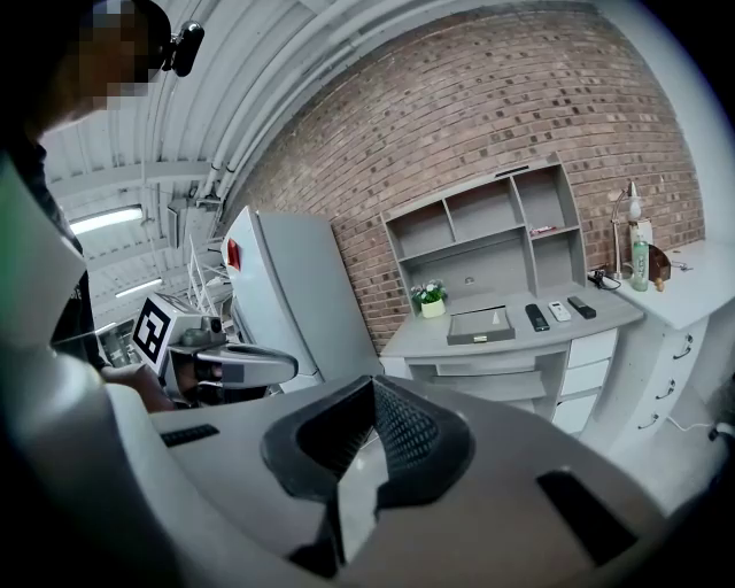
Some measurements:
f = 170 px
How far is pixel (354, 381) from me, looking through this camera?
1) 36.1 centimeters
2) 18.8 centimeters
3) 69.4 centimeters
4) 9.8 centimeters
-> 4
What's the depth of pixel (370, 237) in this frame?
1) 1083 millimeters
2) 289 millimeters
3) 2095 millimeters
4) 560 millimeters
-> 1
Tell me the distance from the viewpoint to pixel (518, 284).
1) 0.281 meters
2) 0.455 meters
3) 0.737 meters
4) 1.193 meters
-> 3
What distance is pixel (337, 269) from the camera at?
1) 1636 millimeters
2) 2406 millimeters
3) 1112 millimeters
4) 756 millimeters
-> 3
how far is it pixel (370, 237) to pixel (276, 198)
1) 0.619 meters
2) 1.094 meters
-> 2
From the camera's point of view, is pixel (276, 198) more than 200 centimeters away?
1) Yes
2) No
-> 2
